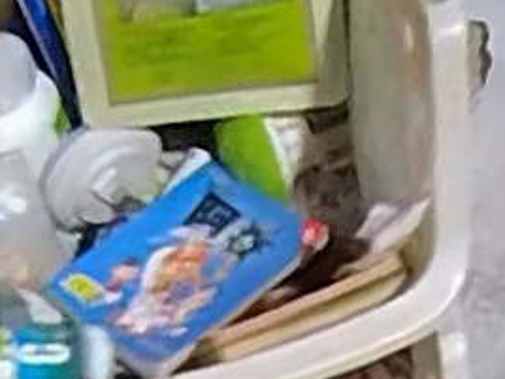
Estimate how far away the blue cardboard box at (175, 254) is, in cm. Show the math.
Edge pixels: (117, 359), (294, 210)
True span: about 10.7 cm
Span in the image = sqrt((294 - 117)^2 + (359 - 210)^2) = 231 px
Focal length: about 1200 px
Depth = focal length * true span / span in the image = 1200 * 10.7 / 231 = 55.6 cm
